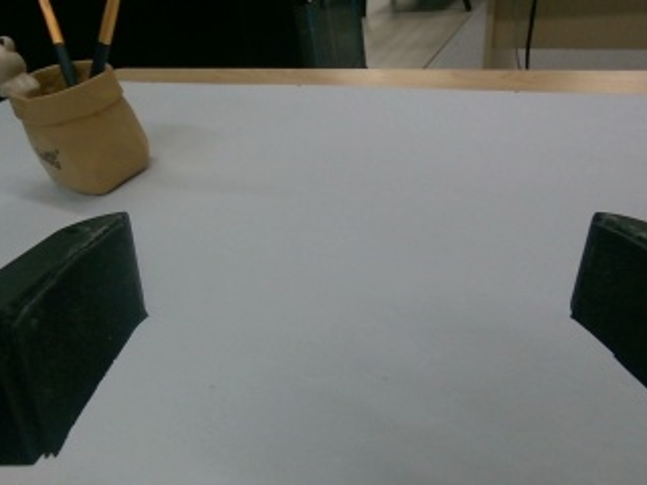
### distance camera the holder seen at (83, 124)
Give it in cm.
29.5 centimetres

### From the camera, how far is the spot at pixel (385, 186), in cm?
26.4 centimetres

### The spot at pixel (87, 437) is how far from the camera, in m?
0.172 metres

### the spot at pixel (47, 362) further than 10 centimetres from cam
no

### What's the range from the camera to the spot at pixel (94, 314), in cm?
7.6 centimetres

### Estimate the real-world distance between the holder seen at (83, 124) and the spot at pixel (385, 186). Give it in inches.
8.0 inches

